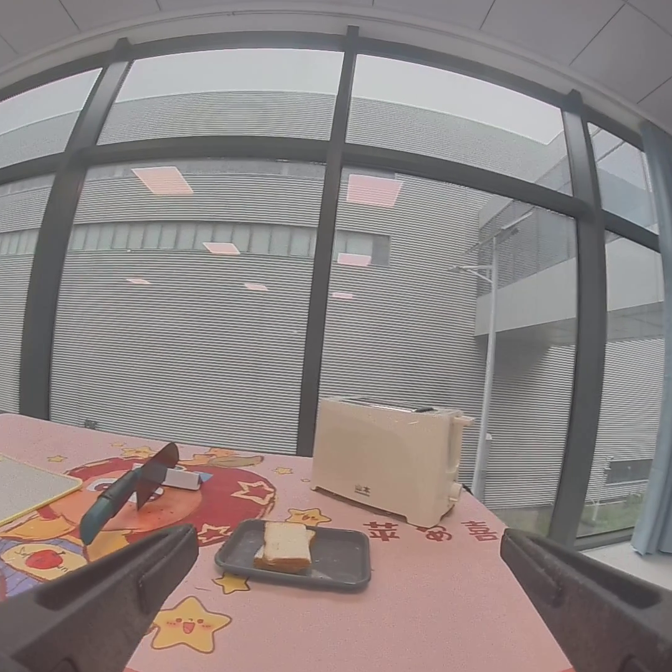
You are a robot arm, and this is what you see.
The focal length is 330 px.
Longest side of the toaster near (391, 458) — how long?
Roughly 23.8cm.
I'd like to know which is nearer the camera: the bread slice near (287, 541) or the toaster near (391, 458).
The bread slice is the nearer one.
how wide the toaster near (391, 458) is?
roughly 16.2cm
What's the camera's distance to the dark tray near (337, 551)?
35.2cm.
